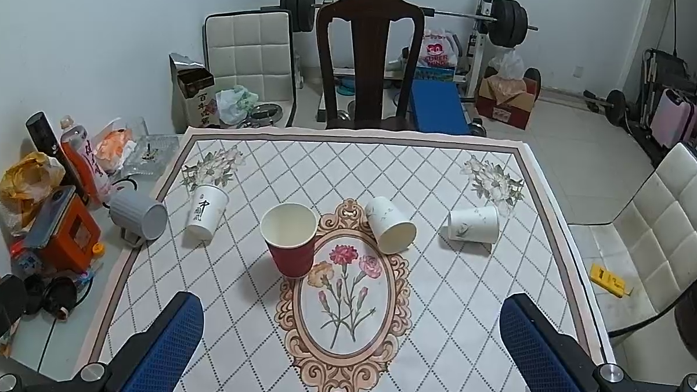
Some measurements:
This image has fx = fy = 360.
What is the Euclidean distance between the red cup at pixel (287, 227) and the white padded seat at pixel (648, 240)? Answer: about 114.4 cm
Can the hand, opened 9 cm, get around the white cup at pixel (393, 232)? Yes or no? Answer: yes
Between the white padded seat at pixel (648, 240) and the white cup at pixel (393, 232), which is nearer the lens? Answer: the white cup
